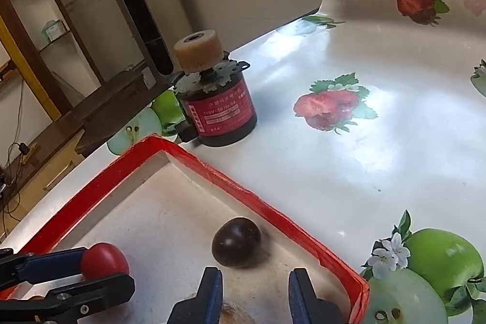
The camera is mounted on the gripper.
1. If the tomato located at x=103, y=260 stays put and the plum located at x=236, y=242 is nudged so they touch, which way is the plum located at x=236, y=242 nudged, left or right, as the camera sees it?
left
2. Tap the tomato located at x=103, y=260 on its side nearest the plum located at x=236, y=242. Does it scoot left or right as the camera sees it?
left
